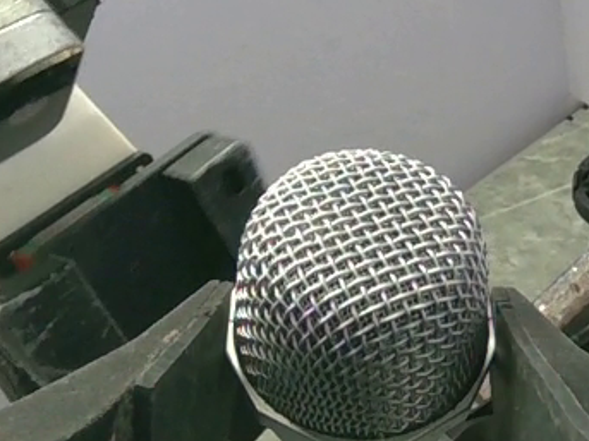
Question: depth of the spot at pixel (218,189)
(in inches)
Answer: Approximately 7.8 in.

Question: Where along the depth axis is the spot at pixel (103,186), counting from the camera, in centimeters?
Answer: Approximately 20.0 cm.

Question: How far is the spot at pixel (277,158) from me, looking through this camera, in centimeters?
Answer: Approximately 85.1 cm.

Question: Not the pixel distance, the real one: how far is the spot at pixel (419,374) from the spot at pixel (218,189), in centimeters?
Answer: Approximately 9.7 cm.

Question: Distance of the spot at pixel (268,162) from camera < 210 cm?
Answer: Yes.

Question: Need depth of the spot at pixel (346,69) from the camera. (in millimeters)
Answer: Approximately 843 mm.

